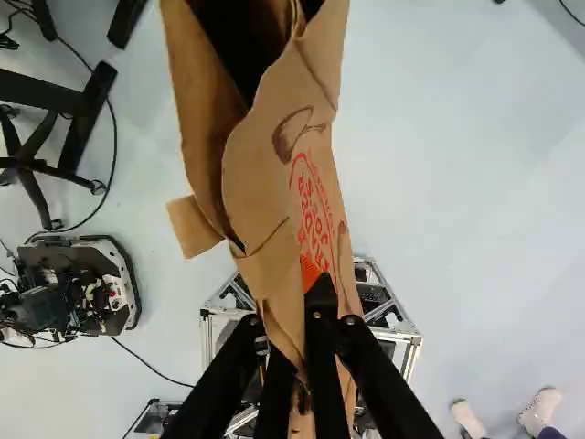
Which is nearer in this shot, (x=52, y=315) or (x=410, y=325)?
(x=410, y=325)

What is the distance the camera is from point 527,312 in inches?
40.61

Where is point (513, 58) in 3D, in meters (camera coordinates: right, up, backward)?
(0.817, 0.648, -0.799)

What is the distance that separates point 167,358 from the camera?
1308 millimetres

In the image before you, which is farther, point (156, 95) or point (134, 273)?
point (134, 273)

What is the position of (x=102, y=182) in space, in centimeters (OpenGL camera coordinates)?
(-99.8, 22.9, -108.8)

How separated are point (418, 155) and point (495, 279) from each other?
70.1 cm

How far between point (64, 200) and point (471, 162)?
199.6cm

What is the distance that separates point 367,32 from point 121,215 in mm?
1404

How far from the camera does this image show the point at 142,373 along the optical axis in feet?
4.46

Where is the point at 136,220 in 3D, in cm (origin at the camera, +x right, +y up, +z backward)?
(-84.5, 3.6, -112.0)

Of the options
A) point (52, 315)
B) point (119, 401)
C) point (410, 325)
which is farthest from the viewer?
point (119, 401)

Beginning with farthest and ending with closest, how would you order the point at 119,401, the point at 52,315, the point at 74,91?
the point at 119,401, the point at 52,315, the point at 74,91

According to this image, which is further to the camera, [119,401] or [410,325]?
[119,401]

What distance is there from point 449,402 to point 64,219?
2.37 meters

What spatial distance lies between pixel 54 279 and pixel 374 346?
5.210 feet

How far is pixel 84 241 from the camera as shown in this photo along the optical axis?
3.534 ft

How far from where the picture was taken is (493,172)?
2.975 ft

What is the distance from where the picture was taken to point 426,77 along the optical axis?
0.85 metres

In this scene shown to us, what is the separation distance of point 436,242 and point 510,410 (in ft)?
3.67

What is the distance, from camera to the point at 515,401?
114.7cm

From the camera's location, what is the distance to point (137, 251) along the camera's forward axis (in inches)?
45.65

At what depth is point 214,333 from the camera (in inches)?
22.90
